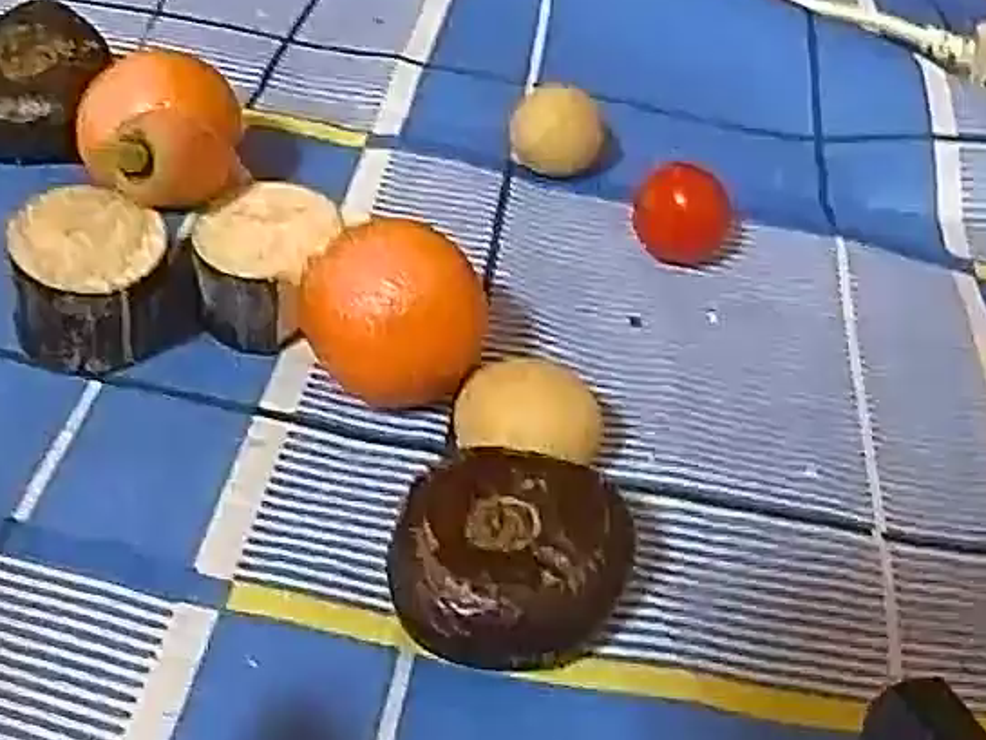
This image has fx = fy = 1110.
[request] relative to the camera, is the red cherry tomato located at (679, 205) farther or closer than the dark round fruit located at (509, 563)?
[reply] farther
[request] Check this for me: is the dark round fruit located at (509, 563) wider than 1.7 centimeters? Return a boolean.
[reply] True
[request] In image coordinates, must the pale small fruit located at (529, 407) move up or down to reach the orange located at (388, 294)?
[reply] up
